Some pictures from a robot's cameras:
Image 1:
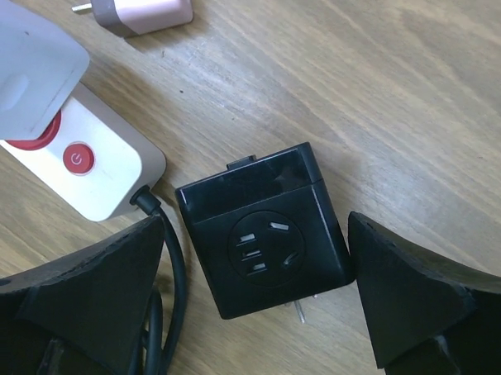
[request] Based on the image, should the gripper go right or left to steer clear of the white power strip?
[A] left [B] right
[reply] [B] right
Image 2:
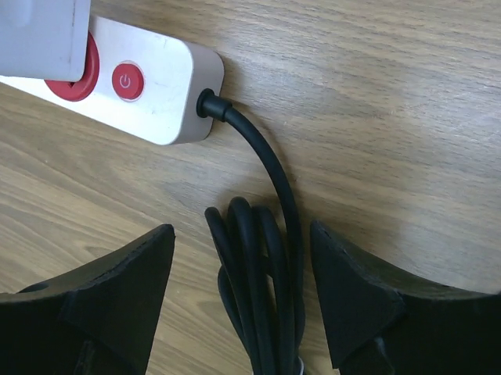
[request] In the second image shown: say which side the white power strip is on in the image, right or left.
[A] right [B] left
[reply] [B] left
